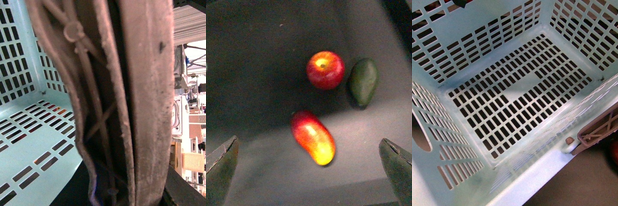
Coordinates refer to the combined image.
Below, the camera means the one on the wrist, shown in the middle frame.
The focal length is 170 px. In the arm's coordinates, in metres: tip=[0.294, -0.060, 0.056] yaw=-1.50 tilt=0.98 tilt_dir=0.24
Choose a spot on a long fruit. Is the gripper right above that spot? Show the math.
Long fruit: at (313, 137)
Spot straight below the gripper: (330, 171)
Error right in the image ≈ -0.027 m
Error up in the image ≈ 0.060 m
Image right, in the arm's axes = (cos(yaw), sin(yaw)) = (cos(-1.50), sin(-1.50)) = (0.071, -0.997)
Image up, in the arm's axes = (-sin(yaw), cos(yaw)) = (0.997, 0.071)
Move = error right · image right + error up · image up = -0.027 · (0.071, -0.997) + 0.060 · (0.997, 0.071) = (0.058, 0.031) m
New position = tip + move = (0.294, -0.060) + (0.058, 0.031) = (0.352, -0.029) m
Length of the move = √(0.058² + 0.031²) = 0.066 m
Lined up (within 0.02 m)? 0.066 ≥ 0.02, so no
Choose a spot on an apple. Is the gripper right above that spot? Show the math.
Apple: at (325, 70)
Spot straight below the gripper: (330, 171)
Error right in the image ≈ 0.008 m, ignoring height (the point only appears left of the landing spot because of the viewpoint)
Error up in the image ≈ 0.185 m
Image right, in the arm's axes = (cos(yaw), sin(yaw)) = (cos(-1.50), sin(-1.50)) = (0.071, -0.997)
Image up, in the arm's axes = (-sin(yaw), cos(yaw)) = (0.997, 0.071)
Move = error right · image right + error up · image up = 0.008 · (0.071, -0.997) + 0.185 · (0.997, 0.071) = (0.185, 0.005) m
New position = tip + move = (0.294, -0.060) + (0.185, 0.005) = (0.479, -0.055) m
Length of the move = √(0.185² + 0.005²) = 0.185 m
Lined up (within 0.02 m)? 0.185 ≥ 0.02, so no
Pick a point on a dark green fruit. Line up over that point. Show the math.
Dark green fruit: at (363, 81)
Spot straight below the gripper: (330, 171)
Error right in the image ≈ 0.079 m
Error up in the image ≈ 0.163 m
Image right, in the arm's axes = (cos(yaw), sin(yaw)) = (cos(-1.50), sin(-1.50)) = (0.071, -0.997)
Image up, in the arm's axes = (-sin(yaw), cos(yaw)) = (0.997, 0.071)
Move = error right · image right + error up · image up = 0.079 · (0.071, -0.997) + 0.163 · (0.997, 0.071) = (0.168, -0.067) m
New position = tip + move = (0.294, -0.060) + (0.168, -0.067) = (0.462, -0.127) m
Length of the move = √(0.168² + (-0.067)²) = 0.181 m
Lined up to begin with (within 0.02 m)? 0.181 ≥ 0.02, so no
